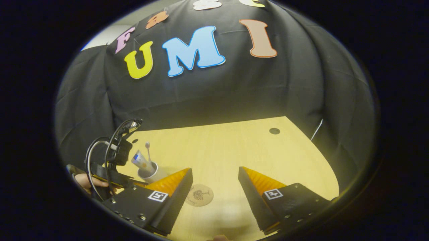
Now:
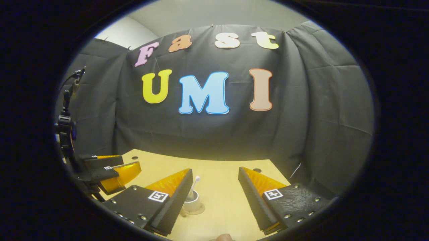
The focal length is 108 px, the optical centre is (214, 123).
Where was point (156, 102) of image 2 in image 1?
[143, 75]
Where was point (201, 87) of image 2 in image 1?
[188, 44]
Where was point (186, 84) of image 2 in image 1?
[170, 46]
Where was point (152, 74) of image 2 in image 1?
[134, 51]
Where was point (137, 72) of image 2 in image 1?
[119, 57]
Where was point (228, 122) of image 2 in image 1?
[228, 72]
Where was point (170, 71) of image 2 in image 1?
[151, 42]
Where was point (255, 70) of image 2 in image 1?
[246, 20]
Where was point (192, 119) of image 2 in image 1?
[185, 80]
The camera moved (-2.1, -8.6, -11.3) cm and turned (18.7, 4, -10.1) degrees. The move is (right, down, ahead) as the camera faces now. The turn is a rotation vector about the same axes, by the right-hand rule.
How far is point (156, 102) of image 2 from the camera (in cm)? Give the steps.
In image 1: (143, 75)
Lens distortion: too large to triangulate
Depth: about 76.6 cm
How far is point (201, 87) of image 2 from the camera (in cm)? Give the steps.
In image 1: (188, 44)
Lens distortion: too large to triangulate
Depth: about 67.9 cm
